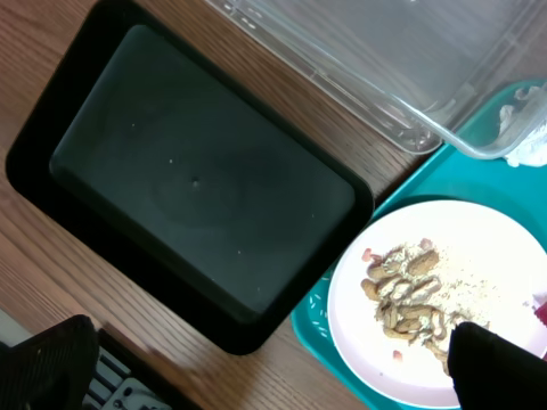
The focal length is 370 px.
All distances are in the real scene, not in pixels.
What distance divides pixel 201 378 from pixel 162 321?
0.231ft

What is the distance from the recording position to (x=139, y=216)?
1.134 feet

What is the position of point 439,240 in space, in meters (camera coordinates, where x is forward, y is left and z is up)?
(0.313, -0.141, -0.031)

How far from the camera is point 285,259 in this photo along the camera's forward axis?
0.337 m

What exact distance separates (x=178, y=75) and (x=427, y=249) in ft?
0.858

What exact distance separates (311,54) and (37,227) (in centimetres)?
30.6

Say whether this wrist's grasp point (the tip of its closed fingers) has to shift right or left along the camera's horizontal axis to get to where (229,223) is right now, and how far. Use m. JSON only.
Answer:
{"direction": "left", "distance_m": 0.039}

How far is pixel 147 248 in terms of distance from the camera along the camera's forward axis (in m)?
0.350

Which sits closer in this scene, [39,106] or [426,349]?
[39,106]

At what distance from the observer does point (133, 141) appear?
33.4 cm

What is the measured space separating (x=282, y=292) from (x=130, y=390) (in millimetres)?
173

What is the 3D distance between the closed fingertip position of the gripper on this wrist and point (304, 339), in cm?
25.8

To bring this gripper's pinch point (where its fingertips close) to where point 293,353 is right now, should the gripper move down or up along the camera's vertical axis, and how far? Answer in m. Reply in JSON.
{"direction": "down", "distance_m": 0.109}

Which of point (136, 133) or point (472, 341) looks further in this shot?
point (136, 133)

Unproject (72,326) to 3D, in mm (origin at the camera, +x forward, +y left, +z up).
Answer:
(86, 47, -28)

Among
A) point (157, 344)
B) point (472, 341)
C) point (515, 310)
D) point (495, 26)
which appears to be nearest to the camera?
point (472, 341)

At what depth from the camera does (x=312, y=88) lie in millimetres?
313

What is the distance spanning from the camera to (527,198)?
12.03 inches

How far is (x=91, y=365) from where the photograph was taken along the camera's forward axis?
0.310 ft

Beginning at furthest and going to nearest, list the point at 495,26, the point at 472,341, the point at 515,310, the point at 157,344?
the point at 157,344
the point at 515,310
the point at 495,26
the point at 472,341

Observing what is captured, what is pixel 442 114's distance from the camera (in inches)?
11.83

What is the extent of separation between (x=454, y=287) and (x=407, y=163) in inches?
4.42

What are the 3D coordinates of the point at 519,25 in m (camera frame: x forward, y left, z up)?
(0.287, -0.192, 0.141)

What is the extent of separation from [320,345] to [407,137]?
0.662 ft

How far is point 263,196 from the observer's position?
0.330m

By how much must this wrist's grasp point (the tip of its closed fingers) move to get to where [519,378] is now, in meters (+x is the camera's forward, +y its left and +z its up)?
(-0.026, -0.047, 0.001)
